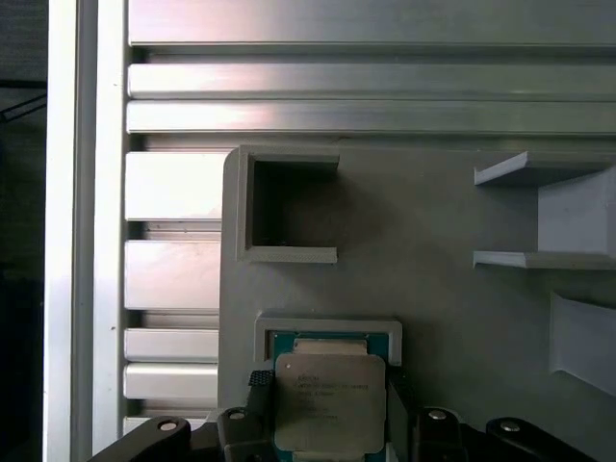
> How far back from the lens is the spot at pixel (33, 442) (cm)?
Approximately 101.9cm
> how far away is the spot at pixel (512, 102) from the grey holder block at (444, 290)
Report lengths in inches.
Approximately 3.5in
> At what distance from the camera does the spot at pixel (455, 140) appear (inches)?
Approximately 6.7in
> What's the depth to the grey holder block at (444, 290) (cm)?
Approximately 16.2cm
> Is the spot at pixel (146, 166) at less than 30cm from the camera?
Yes
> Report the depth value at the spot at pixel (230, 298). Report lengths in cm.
Approximately 16.3cm
